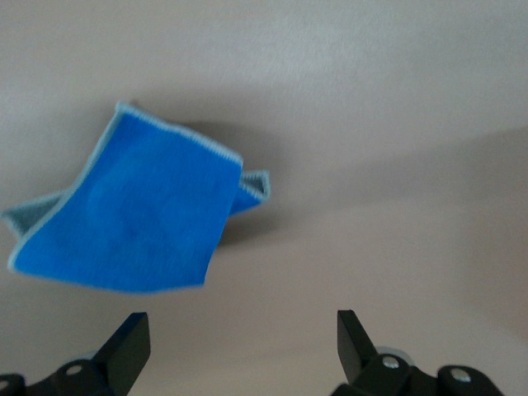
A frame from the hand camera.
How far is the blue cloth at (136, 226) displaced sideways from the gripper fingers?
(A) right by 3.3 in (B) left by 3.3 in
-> B
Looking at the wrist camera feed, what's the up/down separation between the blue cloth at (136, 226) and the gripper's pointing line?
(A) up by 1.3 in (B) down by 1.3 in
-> A
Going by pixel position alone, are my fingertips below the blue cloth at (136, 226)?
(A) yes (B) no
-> A
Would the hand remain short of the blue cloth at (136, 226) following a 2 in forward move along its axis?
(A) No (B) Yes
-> B
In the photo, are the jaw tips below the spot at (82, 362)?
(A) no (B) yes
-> A
